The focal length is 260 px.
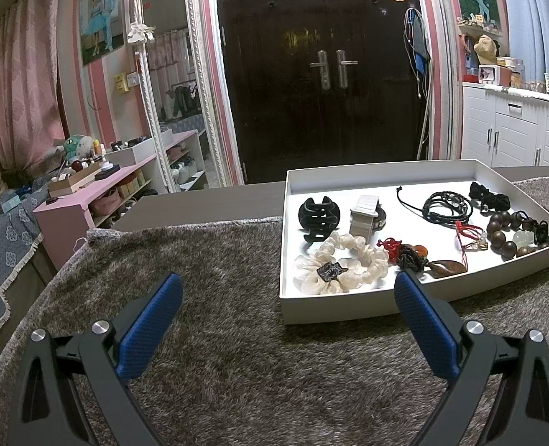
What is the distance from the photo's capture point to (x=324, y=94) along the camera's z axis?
5.137 feet

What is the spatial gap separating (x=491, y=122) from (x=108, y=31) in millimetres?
2445

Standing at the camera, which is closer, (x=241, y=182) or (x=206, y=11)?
(x=206, y=11)

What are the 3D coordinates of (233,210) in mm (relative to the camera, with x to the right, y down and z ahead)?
(-60, -18, 372)

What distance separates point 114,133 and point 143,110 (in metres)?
0.31

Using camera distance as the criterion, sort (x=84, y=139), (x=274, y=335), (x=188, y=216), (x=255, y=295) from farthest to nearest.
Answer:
(x=84, y=139) → (x=188, y=216) → (x=255, y=295) → (x=274, y=335)

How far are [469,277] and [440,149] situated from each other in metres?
1.82

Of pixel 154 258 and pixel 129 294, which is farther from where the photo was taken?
pixel 154 258

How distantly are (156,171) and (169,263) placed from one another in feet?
4.72

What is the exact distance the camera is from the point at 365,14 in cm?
124.0

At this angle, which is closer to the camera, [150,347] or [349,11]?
[150,347]

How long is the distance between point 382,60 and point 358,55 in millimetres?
178

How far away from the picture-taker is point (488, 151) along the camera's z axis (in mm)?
1062

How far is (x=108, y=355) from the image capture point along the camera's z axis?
0.05 metres

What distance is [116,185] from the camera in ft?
3.92

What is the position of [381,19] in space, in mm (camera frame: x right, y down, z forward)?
(723, -1375, 1241)

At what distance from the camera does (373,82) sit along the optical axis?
148.4 centimetres

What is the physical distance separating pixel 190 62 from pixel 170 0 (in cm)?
46.7

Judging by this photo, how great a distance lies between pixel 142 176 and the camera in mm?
1433

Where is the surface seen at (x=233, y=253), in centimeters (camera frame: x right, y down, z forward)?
(-4.5, 3.3, 27.8)

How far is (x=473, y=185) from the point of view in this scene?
0.28 m

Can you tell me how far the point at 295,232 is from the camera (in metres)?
0.29

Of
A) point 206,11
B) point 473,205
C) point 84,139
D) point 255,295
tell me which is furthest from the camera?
point 84,139
